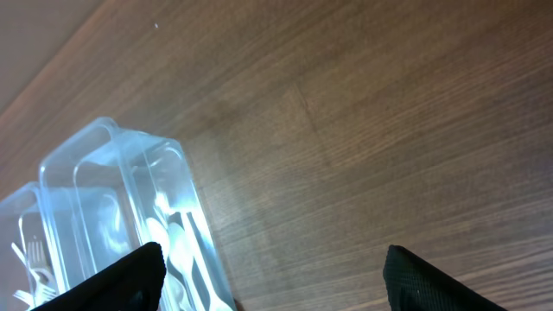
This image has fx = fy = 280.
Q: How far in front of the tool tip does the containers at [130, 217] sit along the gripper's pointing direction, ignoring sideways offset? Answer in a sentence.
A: Looking down the gripper's axis, the fingertips are behind the containers at [130, 217] by 9.3 in.
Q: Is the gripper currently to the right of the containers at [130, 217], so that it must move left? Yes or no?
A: yes
